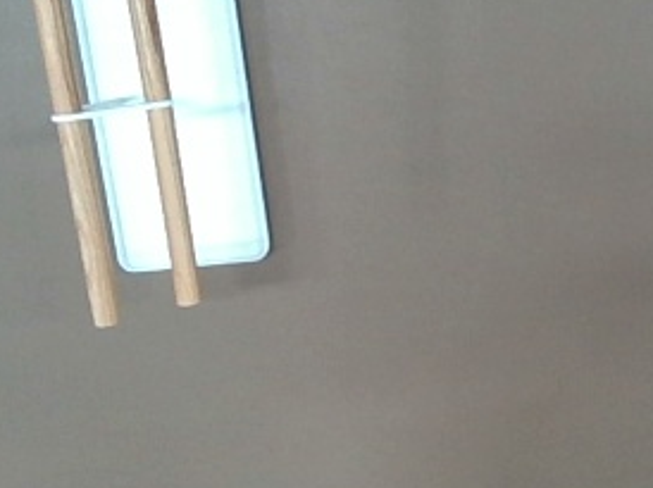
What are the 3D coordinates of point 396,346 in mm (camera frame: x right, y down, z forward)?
(51, 73, 661)

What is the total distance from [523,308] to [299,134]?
0.197 meters

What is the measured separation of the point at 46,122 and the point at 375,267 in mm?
245

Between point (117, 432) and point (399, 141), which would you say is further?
point (117, 432)

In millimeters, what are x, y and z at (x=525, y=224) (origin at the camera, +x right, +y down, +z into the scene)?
(138, -13, 630)

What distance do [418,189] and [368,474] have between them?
21.7 centimetres

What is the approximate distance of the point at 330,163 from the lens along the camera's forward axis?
2.094 feet

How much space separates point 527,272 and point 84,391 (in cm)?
33.3

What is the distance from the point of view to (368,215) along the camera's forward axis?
2.109 feet

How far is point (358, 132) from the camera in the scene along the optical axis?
0.631 metres

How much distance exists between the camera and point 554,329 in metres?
0.643

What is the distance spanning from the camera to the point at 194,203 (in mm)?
651

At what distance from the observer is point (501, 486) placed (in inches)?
26.53

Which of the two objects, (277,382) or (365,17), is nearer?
(365,17)

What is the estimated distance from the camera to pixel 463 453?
0.672 m

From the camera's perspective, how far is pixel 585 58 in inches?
23.63

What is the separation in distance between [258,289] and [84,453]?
0.185 m

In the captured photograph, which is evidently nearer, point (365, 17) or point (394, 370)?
point (365, 17)

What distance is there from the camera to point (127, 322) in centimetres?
68.3

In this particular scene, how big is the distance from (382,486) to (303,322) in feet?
0.454

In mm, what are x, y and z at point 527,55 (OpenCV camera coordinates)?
(135, -126, 605)
